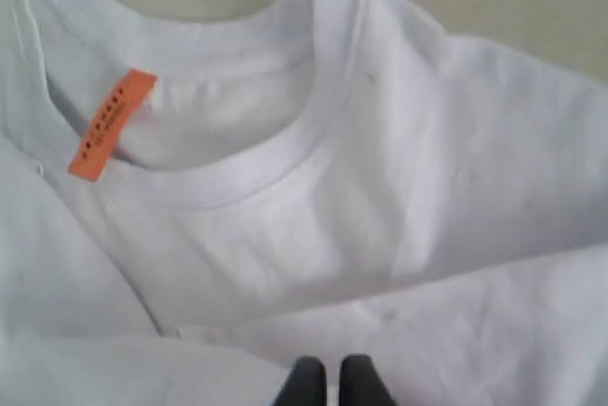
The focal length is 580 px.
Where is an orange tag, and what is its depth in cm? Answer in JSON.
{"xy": [131, 91], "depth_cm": 25.4}
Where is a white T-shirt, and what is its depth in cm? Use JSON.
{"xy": [338, 179], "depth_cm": 21.0}
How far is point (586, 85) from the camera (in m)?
0.176
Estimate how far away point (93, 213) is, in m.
0.261
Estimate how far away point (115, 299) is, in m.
0.252
